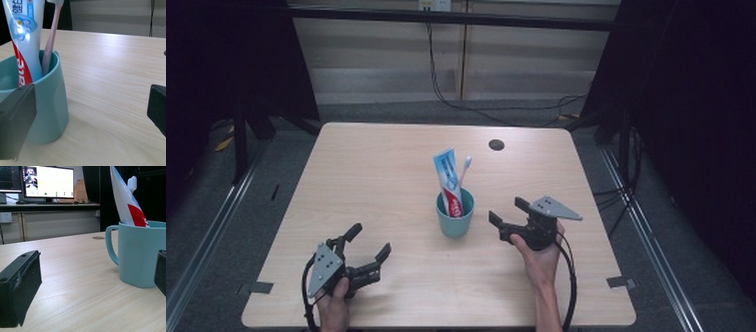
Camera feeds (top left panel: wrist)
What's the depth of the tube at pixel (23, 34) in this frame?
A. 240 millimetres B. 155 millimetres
B. 155 millimetres
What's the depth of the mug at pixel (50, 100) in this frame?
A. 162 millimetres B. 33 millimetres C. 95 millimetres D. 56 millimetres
A. 162 millimetres
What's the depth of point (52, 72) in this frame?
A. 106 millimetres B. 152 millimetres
B. 152 millimetres
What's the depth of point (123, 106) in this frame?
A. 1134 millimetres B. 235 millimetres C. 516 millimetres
B. 235 millimetres
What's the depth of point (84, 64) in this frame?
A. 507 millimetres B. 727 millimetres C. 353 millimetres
C. 353 millimetres
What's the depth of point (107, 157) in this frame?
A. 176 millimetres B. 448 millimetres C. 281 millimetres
A. 176 millimetres
